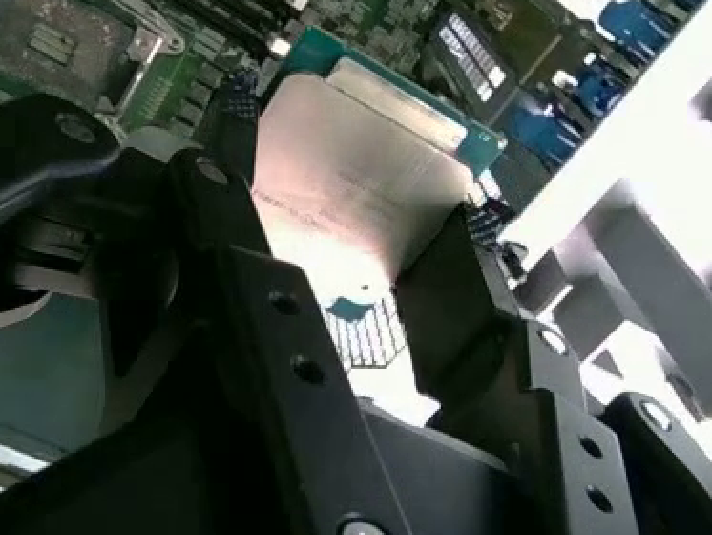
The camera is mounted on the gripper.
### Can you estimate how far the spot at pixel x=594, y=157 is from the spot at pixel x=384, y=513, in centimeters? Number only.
17.1

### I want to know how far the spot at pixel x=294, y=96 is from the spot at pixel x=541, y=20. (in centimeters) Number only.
14.8

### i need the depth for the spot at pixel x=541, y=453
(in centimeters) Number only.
9.2

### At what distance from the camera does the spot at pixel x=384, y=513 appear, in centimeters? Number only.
6.8

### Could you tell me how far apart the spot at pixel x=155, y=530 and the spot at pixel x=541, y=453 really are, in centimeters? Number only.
4.8

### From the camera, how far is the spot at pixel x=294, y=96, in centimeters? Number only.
13.5

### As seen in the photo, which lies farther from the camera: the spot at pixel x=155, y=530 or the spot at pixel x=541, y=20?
spot at pixel x=541, y=20

